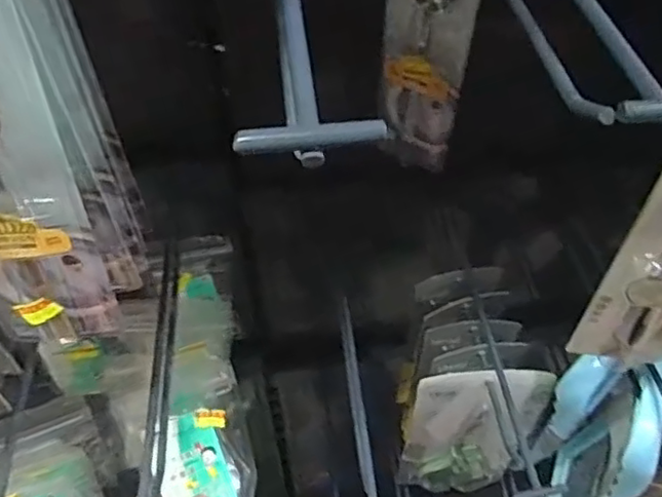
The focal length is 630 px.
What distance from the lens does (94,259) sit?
29.6 cm

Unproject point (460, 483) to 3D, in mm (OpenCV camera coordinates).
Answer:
(145, 261, 686)

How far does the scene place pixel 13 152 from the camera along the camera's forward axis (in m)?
0.245

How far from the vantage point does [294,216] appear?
913 millimetres

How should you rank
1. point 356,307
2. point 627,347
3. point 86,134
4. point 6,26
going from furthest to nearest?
point 356,307 > point 627,347 > point 86,134 > point 6,26

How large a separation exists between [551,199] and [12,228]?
52.1cm

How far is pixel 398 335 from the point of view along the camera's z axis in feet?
2.920

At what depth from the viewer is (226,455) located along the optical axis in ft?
1.580

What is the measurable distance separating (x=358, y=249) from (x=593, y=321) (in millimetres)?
509

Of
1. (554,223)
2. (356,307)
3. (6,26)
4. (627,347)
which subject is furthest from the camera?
(356,307)

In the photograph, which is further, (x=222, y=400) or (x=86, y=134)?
(x=222, y=400)

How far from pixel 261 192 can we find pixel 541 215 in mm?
410

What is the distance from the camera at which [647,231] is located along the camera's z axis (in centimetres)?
31.9

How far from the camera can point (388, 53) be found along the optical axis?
47.5 cm

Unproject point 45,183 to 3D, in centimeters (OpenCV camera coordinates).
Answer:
(-10.9, -2.5, 25.8)

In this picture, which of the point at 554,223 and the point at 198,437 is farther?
the point at 554,223

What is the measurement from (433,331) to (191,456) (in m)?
0.233

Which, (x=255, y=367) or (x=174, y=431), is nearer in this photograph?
(x=174, y=431)

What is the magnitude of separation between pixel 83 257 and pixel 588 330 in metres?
0.306

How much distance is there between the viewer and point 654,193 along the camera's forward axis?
297mm

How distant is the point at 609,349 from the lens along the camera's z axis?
41.2 centimetres

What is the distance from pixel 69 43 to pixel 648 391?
0.457m

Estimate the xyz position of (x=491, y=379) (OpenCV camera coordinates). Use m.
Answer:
(0.136, 0.110, 0.518)
